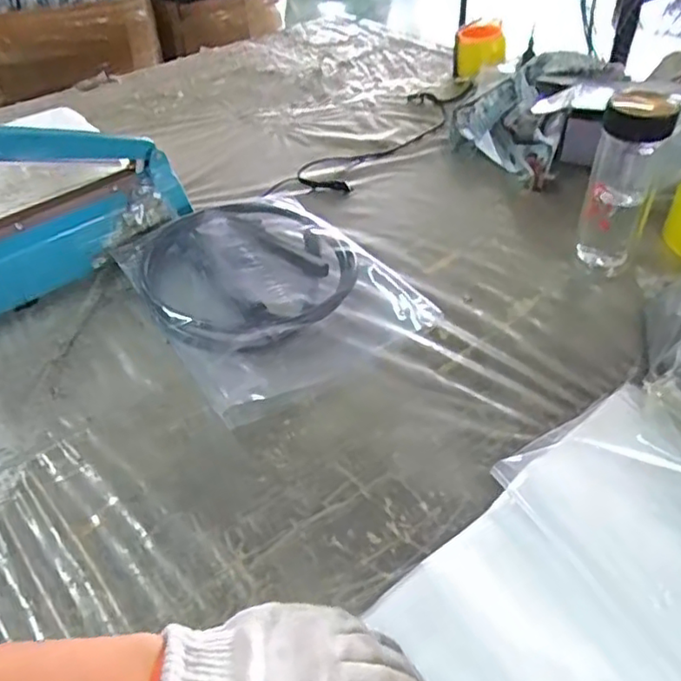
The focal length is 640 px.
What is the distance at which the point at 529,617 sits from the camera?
0.410 meters

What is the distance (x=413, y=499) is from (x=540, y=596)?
0.402 feet

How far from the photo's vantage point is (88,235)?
0.743 metres

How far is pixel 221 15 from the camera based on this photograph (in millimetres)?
2321

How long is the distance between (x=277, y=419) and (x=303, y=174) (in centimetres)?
47.6

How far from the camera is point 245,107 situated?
1.161 meters

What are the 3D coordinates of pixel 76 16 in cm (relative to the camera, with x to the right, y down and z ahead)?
(-76.5, -93.5, 182.3)

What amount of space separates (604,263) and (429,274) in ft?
0.640

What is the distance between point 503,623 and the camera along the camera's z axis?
16.08 inches

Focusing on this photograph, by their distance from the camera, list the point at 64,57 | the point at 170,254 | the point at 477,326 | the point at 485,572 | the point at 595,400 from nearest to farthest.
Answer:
the point at 485,572 → the point at 595,400 → the point at 477,326 → the point at 170,254 → the point at 64,57

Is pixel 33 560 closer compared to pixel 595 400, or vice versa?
pixel 33 560

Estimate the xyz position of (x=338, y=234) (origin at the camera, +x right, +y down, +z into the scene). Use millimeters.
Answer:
(-3, -131, 788)

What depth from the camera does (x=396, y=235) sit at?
81.0 cm

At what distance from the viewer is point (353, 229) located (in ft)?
2.731

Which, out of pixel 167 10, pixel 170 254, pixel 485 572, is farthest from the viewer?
pixel 167 10

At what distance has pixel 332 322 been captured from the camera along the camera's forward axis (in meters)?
0.673

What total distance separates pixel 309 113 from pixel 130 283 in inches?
22.15

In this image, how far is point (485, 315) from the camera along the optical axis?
2.253ft

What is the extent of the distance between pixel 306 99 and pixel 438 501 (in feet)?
3.037

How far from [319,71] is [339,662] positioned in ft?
4.005

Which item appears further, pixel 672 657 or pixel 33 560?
pixel 33 560

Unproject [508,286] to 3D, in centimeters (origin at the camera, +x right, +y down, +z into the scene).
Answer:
(19.1, -6.2, 73.3)

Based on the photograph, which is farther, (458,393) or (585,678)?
(458,393)
